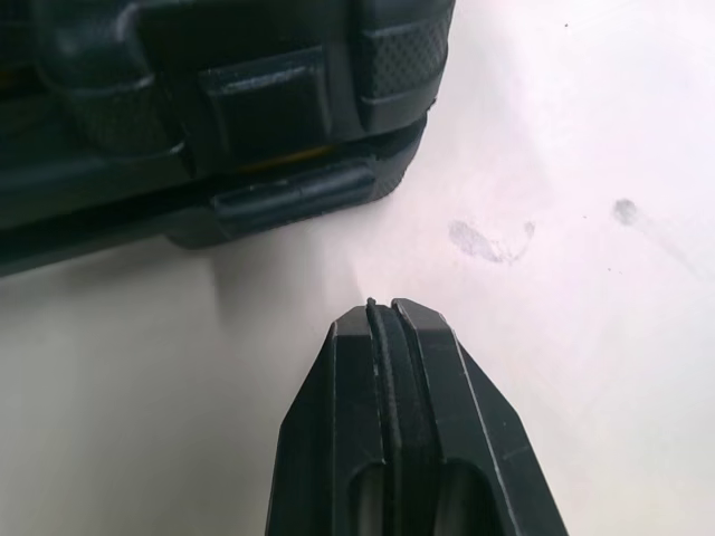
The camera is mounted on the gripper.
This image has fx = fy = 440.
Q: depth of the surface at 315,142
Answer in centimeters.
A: 7.1 centimeters
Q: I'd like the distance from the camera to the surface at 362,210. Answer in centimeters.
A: 12.1 centimeters
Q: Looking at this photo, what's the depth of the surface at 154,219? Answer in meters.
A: 0.082 meters
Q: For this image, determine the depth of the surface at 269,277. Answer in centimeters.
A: 11.2 centimeters
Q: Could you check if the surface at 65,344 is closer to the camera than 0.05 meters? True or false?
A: False
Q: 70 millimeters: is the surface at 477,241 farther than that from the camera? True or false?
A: True
